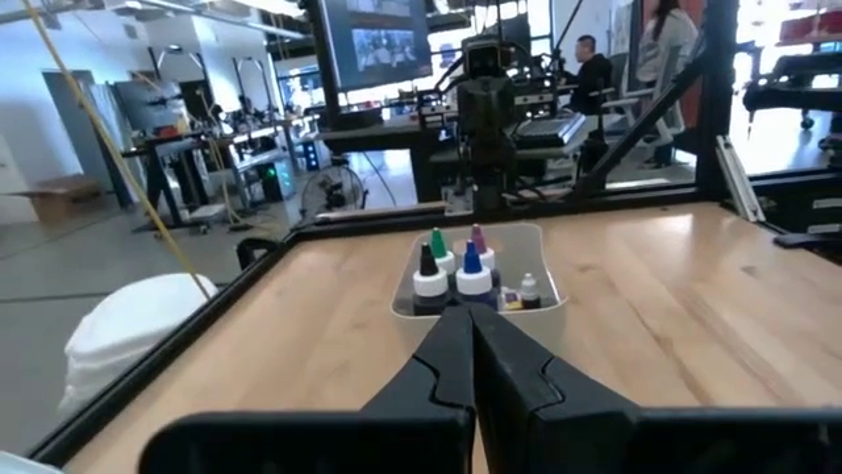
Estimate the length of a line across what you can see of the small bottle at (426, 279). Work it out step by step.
Real size ≈ 2.6 cm
Endpoints: (413, 279), (446, 279)
Size in the image = 446 − 413 = 33 px
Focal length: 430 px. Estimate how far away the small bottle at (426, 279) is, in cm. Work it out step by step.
Distance from the camera = focal length × real size / size in the image = 430 × 2.6 / 33 = 33.9 cm
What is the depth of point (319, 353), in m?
0.444
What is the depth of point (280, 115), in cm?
451.4
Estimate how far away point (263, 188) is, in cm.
448.7
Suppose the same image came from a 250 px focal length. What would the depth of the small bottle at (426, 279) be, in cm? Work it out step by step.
Distance from the camera = focal length × real size / size in the image = 250 × 2.6 / 33 = 19.7 cm
